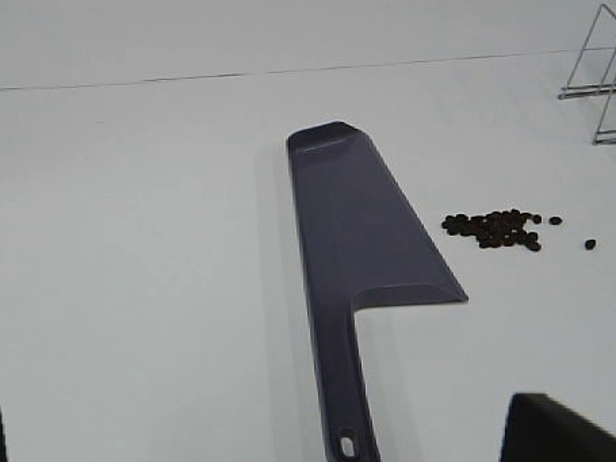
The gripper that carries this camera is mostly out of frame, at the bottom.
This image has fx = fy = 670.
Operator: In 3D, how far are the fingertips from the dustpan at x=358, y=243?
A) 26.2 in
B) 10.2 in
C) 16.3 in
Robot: C
